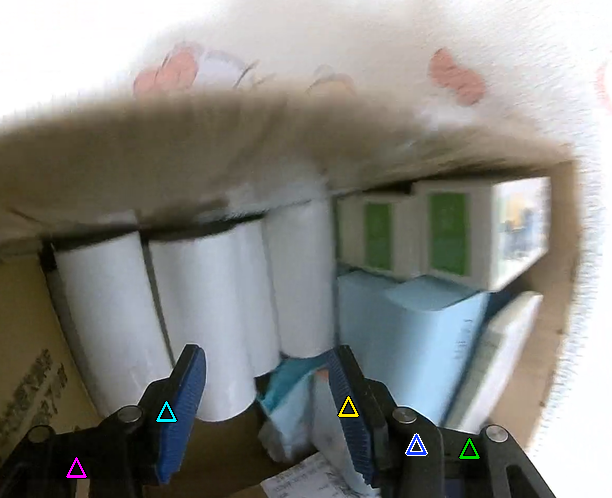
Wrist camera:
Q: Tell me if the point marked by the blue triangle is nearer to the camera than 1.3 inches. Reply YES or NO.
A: NO
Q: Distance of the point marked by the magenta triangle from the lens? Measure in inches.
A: In camera coordinates, the point marked by the magenta triangle has a depth of 1.9 inches.
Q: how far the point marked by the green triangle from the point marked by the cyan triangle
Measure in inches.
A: A straight line from the point marked by the green triangle to the point marked by the cyan triangle would be 3.3 inches long.
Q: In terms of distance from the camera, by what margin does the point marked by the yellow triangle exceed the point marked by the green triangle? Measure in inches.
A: Depth-wise, the point marked by the yellow triangle exceeds the point marked by the green triangle by 0.9 inches.
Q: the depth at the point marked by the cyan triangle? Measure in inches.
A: The distance between the lens and the point marked by the cyan triangle is 2.8 inches.
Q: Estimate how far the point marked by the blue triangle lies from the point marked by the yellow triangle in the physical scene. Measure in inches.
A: The point marked by the yellow triangle and the point marked by the blue triangle sit about 1.1 inches from each other.
